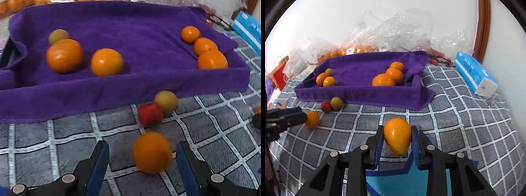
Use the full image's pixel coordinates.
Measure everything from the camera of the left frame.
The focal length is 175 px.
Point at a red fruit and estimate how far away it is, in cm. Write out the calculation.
Position in the image: (150, 114)
Edges: (138, 119), (162, 110)
Apparent size = sqrt((162 - 138)**2 + (119 - 110)**2) = 26 px
True size ~ 2.4 cm
Depth = focal length * true size / apparent size = 175 * 2.4 / 26 = 16.2 cm
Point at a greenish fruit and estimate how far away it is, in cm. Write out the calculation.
Position in the image: (166, 102)
Edges: (159, 92), (174, 109)
Apparent size = sqrt((174 - 159)**2 + (109 - 92)**2) = 23 px
True size ~ 2.4 cm
Depth = focal length * true size / apparent size = 175 * 2.4 / 23 = 18.3 cm
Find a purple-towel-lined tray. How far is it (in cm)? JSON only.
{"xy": [117, 91], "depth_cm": 15.6}
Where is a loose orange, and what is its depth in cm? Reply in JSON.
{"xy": [152, 152], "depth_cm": 12.4}
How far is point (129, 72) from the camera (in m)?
0.206
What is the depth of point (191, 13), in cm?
32.4
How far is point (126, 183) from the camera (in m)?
0.126
